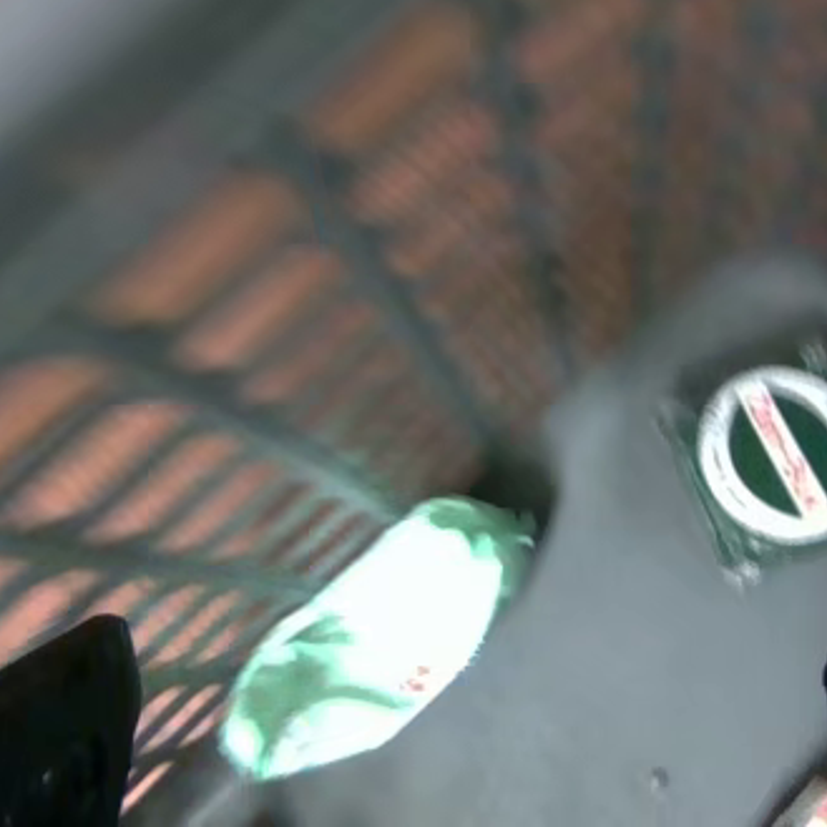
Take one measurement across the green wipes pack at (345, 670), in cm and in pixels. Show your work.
Real span ≈ 11.4 cm
Endpoints: (236, 768), (518, 518)
Span in the image = √((518 - 236)² + (768 - 518)²) = 377 px
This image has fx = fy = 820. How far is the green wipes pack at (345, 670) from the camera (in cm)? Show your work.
Depth = focal length × real span / span in the image = 820 × 11.4 / 377 = 24.8 cm
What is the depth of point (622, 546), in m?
0.30
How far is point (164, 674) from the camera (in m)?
0.21
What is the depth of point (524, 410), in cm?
27.9
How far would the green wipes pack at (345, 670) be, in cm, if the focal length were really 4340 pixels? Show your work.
Depth = focal length × real span / span in the image = 4340 × 11.4 / 377 = 131.2 cm
